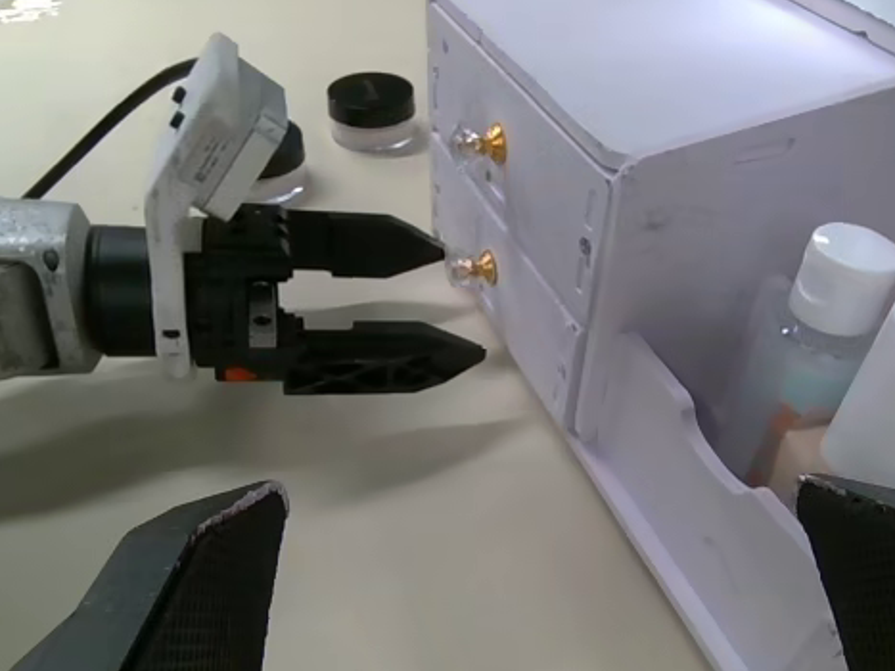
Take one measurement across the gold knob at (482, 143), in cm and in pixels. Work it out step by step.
True size ≈ 1.9 cm
Edges: (453, 143), (506, 143)
Size in the image = 506 − 453 = 53 px
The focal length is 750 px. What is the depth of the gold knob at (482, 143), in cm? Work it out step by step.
Depth = focal length × true size ÷ size in the image = 750 × 1.9 ÷ 53 = 26.9 cm
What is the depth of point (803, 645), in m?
0.18
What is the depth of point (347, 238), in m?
0.31
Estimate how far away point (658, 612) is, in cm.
24.1
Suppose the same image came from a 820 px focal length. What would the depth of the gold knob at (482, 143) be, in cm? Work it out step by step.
Depth = focal length × true size ÷ size in the image = 820 × 1.9 ÷ 53 = 29.4 cm
